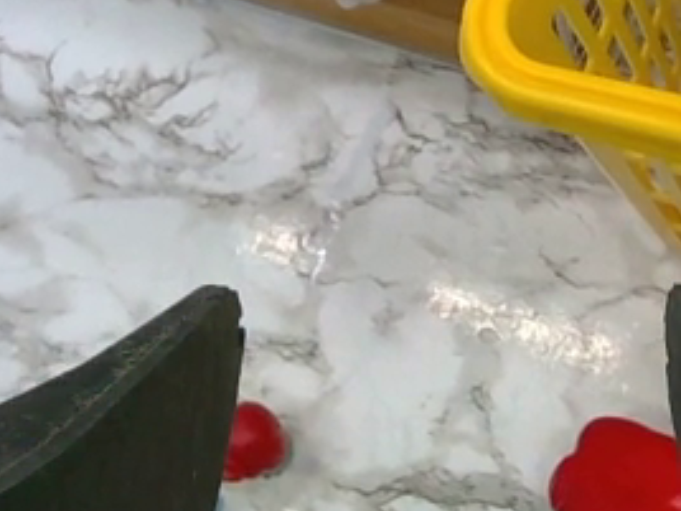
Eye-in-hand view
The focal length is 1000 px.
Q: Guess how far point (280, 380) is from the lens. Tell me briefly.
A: Close to 50.8 cm.
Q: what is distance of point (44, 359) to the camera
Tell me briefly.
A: Approximately 56.0 cm.
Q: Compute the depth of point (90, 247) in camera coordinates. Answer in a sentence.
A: Point (90, 247) sits about 56.9 cm away.
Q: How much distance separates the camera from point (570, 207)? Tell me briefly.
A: 47.7 cm or so.
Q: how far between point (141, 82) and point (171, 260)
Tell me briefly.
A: roughly 11.2 cm
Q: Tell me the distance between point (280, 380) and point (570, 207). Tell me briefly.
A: Straight line: 16.6 cm.
